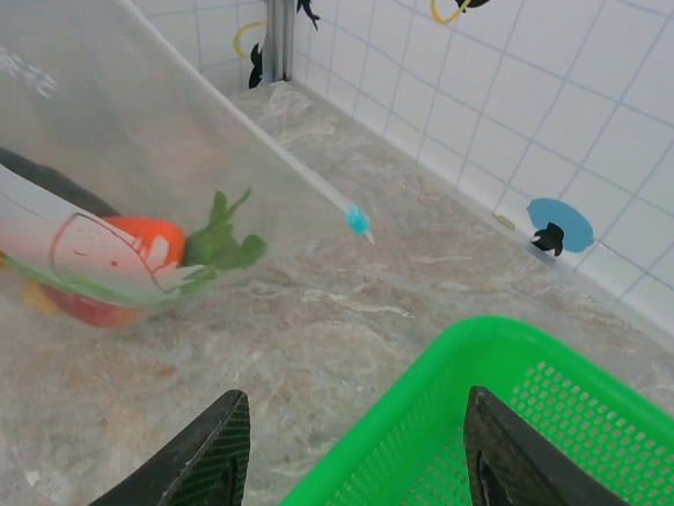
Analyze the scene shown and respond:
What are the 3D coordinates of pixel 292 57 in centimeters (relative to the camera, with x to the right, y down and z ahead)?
(-8.2, -36.3, 83.3)

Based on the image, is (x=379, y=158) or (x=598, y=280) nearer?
(x=598, y=280)

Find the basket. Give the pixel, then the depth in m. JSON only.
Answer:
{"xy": [598, 432], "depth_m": 0.346}

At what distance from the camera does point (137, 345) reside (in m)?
0.424

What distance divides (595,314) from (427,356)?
285mm

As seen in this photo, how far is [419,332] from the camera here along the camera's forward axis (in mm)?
465

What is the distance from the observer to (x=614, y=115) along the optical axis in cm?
46.4

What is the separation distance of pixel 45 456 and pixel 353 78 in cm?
63.9

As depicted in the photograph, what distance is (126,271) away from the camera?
291mm

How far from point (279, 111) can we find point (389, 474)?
0.575m

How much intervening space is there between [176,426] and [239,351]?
8.4cm

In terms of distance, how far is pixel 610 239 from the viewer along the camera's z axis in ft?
1.716

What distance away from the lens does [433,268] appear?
0.530 m

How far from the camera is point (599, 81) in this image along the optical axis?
18.17 inches

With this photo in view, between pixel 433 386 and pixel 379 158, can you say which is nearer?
pixel 433 386

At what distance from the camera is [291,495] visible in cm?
26.1

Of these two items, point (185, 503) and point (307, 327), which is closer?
point (185, 503)

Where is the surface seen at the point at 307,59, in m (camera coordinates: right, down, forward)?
(-0.053, -0.346, 0.804)
